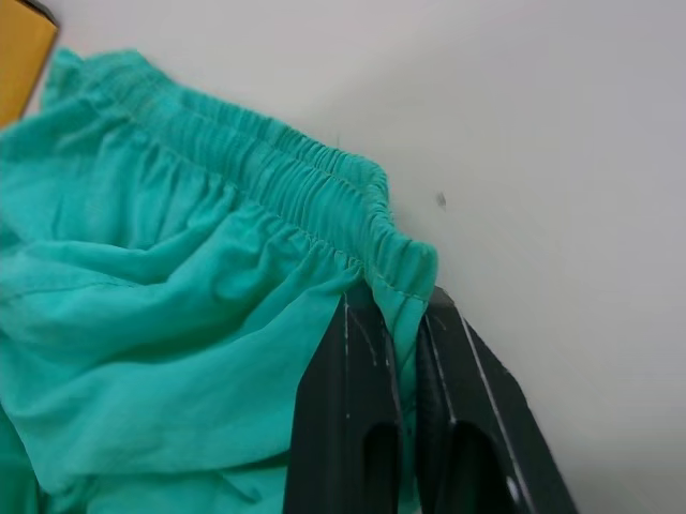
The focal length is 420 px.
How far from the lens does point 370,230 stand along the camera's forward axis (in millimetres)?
84

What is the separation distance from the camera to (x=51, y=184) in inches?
5.72

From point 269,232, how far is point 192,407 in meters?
0.046

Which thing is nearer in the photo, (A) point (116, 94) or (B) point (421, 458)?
(B) point (421, 458)

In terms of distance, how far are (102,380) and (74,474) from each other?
28 mm

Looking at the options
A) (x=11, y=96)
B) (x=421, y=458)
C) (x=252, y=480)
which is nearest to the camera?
(x=421, y=458)

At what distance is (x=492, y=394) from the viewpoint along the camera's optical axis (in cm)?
6.1

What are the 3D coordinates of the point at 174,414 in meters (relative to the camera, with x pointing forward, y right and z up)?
(0.102, -0.041, -0.039)

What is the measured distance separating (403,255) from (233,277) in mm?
50

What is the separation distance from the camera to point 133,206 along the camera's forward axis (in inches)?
5.13

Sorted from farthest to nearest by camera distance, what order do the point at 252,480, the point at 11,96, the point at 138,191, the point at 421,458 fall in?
1. the point at 11,96
2. the point at 138,191
3. the point at 252,480
4. the point at 421,458

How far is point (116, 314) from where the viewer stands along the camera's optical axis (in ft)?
0.365

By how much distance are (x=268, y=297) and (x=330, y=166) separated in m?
0.036

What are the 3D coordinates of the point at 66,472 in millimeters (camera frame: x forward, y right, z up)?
(117, -77, -61)

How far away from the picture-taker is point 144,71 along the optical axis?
137 millimetres

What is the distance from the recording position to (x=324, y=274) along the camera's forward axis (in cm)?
10.0

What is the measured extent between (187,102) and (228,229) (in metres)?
0.046

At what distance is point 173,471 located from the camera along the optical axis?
0.103 m

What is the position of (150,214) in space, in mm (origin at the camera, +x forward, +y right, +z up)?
(126, -58, 13)

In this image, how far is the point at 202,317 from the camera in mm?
108

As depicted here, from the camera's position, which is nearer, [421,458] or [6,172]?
[421,458]

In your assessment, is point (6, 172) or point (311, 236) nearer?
point (311, 236)

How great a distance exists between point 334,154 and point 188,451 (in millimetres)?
80
